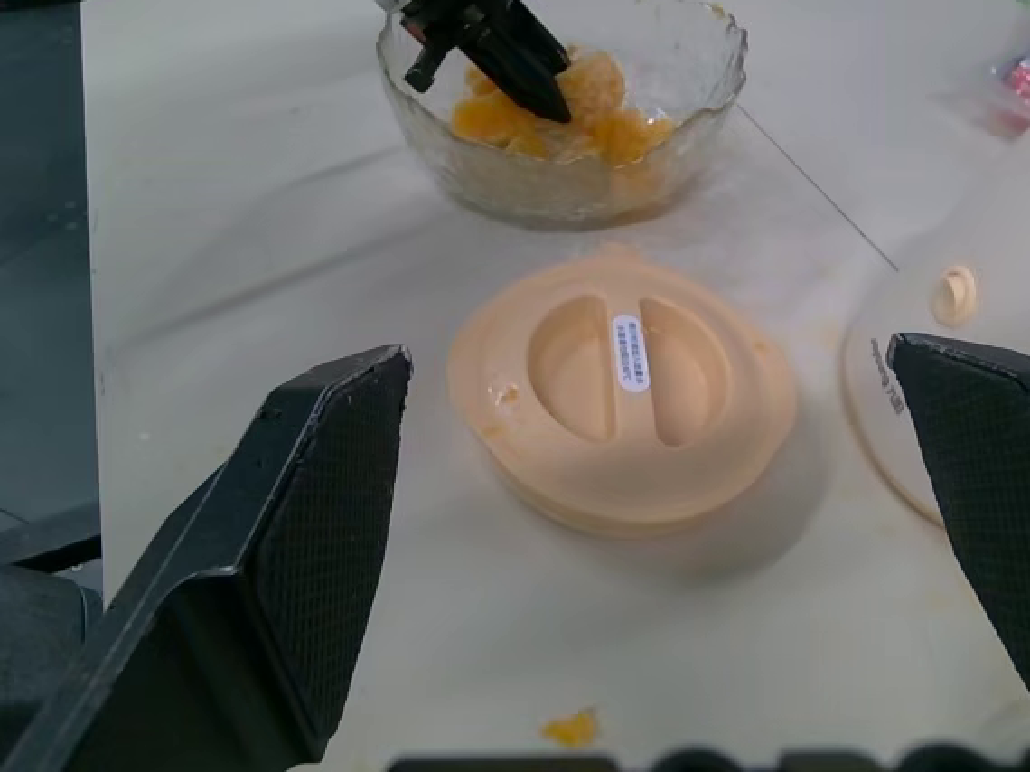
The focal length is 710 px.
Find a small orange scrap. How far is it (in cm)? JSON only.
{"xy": [573, 731], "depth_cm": 21.9}
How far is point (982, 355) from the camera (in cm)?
8.6
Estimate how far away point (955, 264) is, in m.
0.241
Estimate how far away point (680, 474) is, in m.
0.268
